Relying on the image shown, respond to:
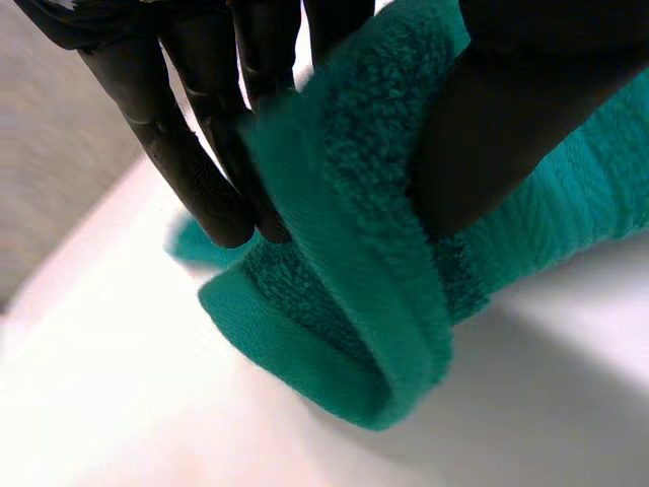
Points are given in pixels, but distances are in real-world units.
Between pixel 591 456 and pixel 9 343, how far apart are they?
59.9 centimetres

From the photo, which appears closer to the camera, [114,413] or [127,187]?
[114,413]

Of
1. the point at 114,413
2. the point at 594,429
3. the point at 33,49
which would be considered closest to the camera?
the point at 594,429

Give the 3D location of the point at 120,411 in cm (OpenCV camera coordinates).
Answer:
(-14.7, 11.8, 28.3)

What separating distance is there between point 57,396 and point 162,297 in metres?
0.13

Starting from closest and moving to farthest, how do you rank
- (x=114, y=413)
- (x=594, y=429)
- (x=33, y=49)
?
(x=594, y=429)
(x=114, y=413)
(x=33, y=49)

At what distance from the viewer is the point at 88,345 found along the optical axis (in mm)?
361

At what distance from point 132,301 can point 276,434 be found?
21.8 cm

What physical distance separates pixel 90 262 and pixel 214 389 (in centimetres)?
32.0

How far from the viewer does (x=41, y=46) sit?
1.547 ft

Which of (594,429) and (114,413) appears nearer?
(594,429)

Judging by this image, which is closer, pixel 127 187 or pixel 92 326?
pixel 92 326

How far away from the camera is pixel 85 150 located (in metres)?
0.54

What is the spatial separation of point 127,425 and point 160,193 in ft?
0.94

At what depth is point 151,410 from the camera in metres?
0.27

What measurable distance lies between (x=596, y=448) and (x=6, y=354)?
23.09 inches

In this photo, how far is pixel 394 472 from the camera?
17.0cm

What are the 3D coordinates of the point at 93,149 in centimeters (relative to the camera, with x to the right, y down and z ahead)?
(-31.9, -13.4, 54.3)

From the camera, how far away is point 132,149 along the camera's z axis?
1.864ft

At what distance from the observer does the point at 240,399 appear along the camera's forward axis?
0.23 metres

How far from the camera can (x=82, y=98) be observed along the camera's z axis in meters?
0.51

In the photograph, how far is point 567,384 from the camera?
0.16 meters

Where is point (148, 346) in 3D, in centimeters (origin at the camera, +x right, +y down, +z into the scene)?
(-13.7, 7.7, 30.7)
